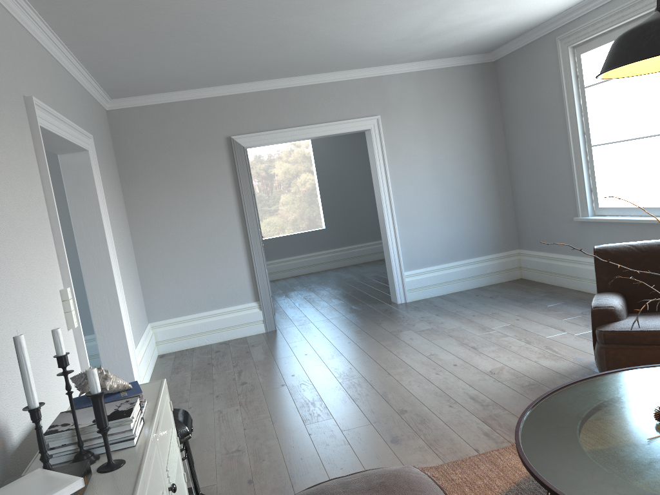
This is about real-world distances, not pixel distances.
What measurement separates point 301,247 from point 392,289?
3985 mm

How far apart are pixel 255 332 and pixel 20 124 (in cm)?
392

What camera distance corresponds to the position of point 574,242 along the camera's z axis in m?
5.96

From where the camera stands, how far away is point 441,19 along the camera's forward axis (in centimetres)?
492

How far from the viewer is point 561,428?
2.02 m

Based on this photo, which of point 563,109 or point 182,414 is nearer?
point 182,414

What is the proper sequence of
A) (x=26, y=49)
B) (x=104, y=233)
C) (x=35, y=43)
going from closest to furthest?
(x=26, y=49) < (x=35, y=43) < (x=104, y=233)

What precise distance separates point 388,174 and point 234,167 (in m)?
1.76

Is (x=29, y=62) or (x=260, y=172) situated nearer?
(x=29, y=62)

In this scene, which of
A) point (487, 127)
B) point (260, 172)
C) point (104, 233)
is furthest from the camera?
point (260, 172)

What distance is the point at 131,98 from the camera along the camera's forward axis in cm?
595

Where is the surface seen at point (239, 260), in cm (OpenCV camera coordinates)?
(-101, 18, 635)

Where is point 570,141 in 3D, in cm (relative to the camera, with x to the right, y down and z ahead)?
(238, -102, 567)

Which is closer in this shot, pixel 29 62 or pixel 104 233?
pixel 29 62

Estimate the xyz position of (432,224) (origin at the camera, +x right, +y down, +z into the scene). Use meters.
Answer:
(1.22, -0.23, 6.81)

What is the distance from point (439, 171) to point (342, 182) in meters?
4.04

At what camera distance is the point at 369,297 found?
24.3 ft

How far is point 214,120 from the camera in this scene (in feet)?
20.4

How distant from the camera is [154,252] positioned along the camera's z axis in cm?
615

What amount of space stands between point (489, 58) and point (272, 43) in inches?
124

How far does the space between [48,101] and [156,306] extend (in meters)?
3.07

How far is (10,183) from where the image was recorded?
101 inches

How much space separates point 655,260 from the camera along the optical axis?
3.58 meters
